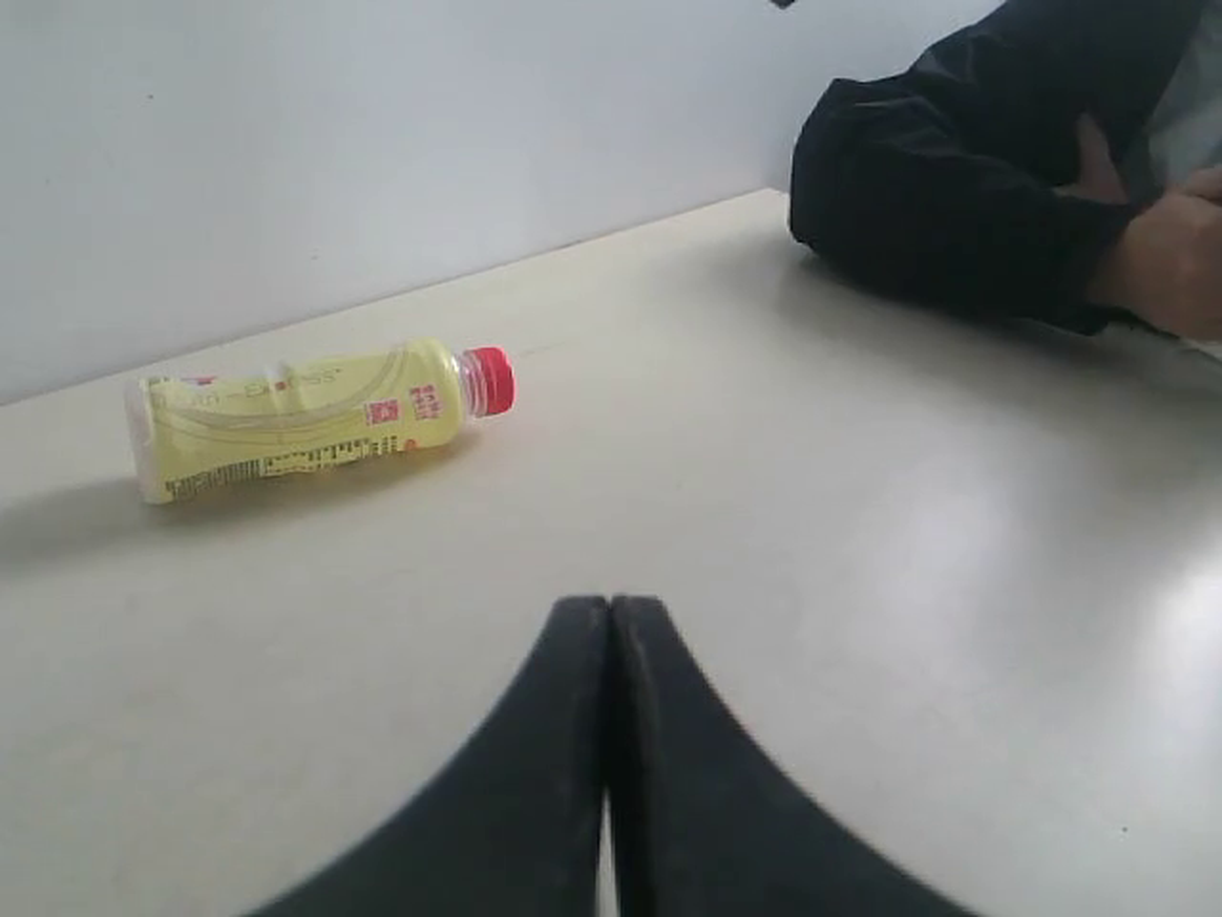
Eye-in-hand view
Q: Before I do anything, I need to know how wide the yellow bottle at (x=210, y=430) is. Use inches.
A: 2.1 in.
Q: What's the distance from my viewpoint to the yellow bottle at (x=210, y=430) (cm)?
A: 46.6 cm.
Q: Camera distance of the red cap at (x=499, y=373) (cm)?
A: 54.1 cm.
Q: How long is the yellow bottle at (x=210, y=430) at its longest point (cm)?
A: 19.7 cm.
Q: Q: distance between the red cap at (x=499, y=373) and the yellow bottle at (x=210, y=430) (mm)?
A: 156 mm.
